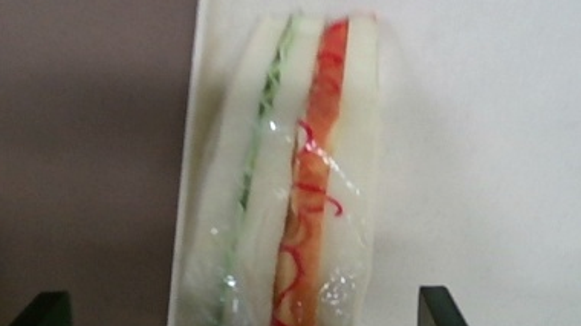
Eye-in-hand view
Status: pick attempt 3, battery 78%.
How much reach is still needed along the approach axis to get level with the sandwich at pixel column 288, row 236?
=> Approximately 1.9 centimeters.
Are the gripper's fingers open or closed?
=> The gripper is open, with its dark fingertips far apart at the bottom corners.
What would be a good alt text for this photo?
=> A sandwich with green and red fillings in clear plastic wrap, lying on a white surface beside a brown area.
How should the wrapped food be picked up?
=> Grip it gently by its sides so the soft bread doesn't get squashed.
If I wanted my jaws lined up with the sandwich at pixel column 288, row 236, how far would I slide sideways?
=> 0.2 centimeters to the right.
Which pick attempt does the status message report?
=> It reports pick attempt 3.
